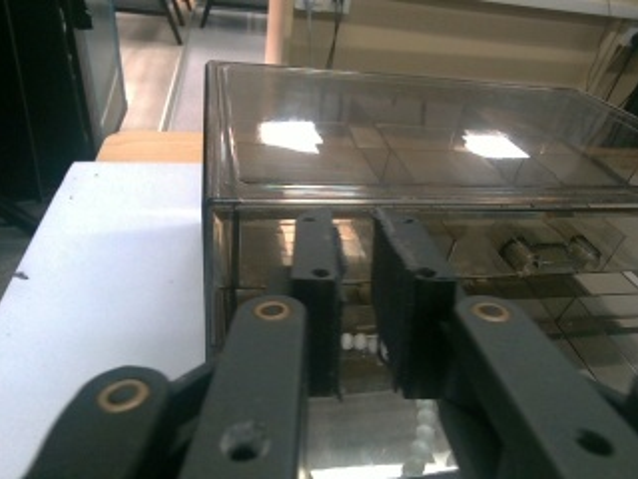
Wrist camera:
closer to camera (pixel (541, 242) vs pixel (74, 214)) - pixel (541, 242)
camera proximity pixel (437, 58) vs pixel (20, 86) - pixel (20, 86)
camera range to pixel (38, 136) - 1106mm
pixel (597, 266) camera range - 162mm
